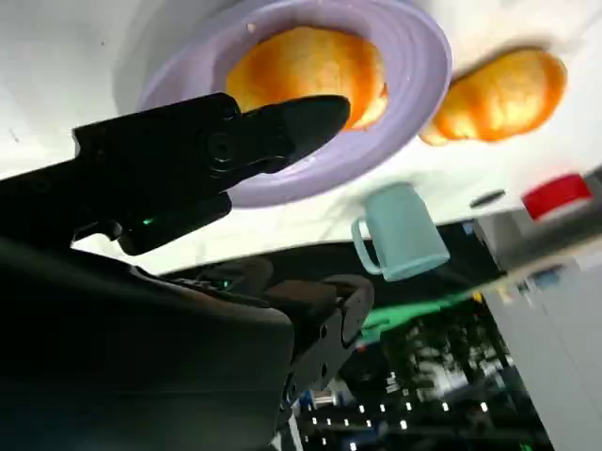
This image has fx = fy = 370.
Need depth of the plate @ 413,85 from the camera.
246 millimetres
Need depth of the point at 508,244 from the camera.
1953 millimetres
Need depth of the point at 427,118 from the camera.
258 millimetres
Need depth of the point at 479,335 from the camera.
3377 millimetres
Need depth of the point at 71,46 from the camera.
164 millimetres
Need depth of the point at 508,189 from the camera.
574 millimetres
